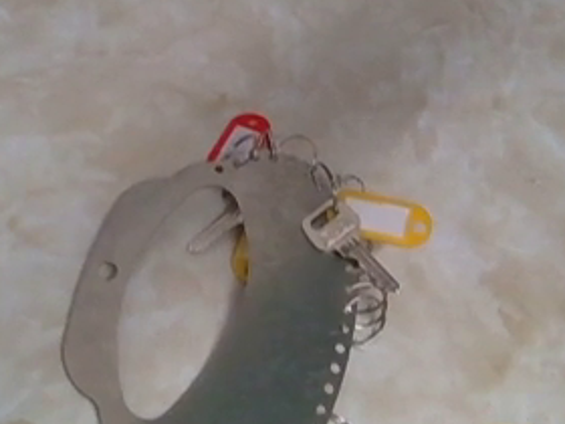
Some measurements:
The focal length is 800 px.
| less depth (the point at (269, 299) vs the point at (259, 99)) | point at (269, 299) |
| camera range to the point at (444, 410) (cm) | 35.4 |
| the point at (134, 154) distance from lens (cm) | 39.7 |
